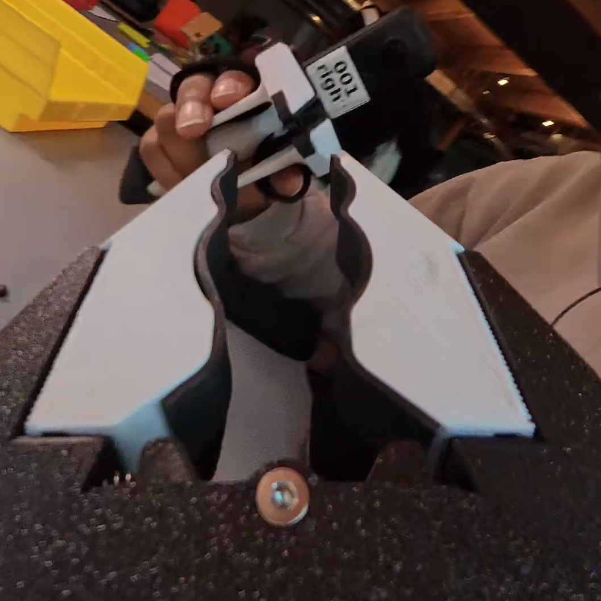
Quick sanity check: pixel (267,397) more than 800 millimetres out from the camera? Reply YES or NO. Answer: NO
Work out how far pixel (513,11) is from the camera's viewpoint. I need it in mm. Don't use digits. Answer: Three thousand seven hundred two millimetres
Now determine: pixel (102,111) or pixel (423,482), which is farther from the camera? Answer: Pixel (102,111)
